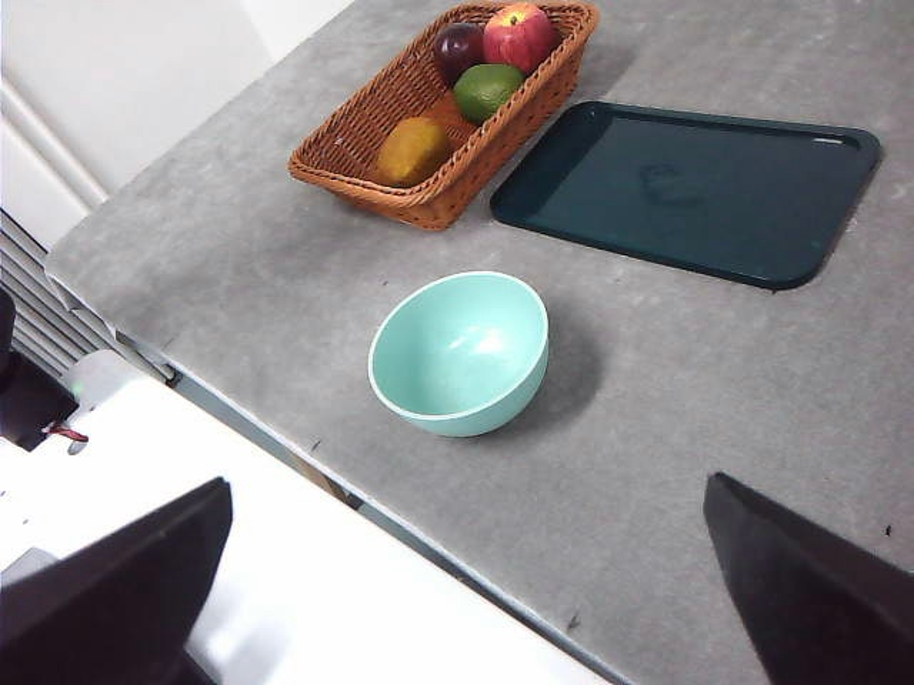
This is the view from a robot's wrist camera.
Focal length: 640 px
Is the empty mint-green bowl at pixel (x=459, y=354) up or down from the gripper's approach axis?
Down.
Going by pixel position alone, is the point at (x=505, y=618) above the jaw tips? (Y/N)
N.
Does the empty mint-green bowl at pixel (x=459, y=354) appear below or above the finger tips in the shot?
Above.
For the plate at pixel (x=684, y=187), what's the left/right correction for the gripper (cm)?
Right by 16.8 centimeters.
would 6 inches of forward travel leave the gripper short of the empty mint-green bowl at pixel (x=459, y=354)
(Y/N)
Y.
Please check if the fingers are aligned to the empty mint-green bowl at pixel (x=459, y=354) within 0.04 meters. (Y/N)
N.
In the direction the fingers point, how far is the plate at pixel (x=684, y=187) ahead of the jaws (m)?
0.407 meters.
